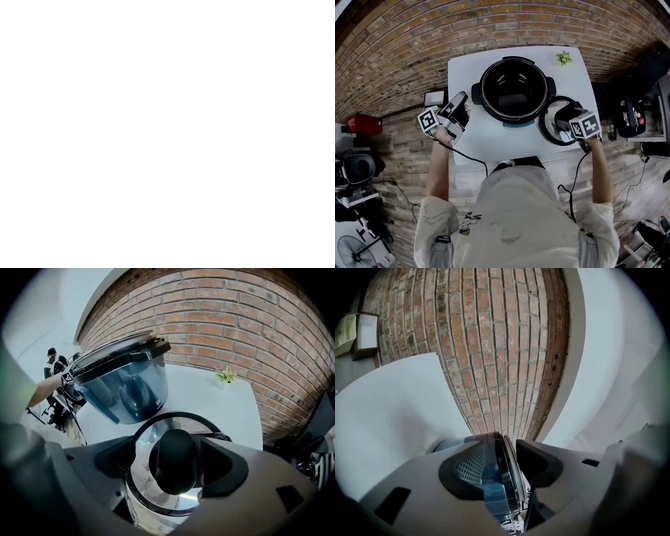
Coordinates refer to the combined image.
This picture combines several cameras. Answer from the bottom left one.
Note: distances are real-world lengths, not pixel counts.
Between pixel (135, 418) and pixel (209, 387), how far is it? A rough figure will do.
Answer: Estimated: 30 cm.
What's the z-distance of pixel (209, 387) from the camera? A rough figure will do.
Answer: Maybe 30 cm.
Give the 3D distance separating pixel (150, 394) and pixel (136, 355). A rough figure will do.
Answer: Close to 10 cm.
